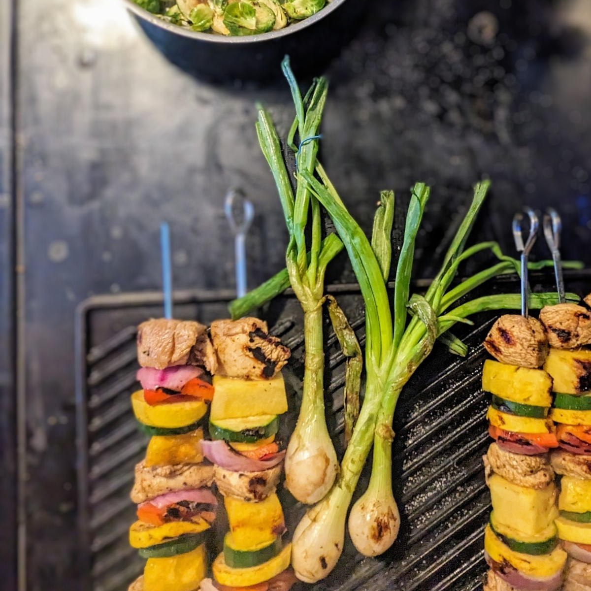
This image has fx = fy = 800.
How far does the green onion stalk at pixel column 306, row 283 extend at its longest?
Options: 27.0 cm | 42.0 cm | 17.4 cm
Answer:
27.0 cm
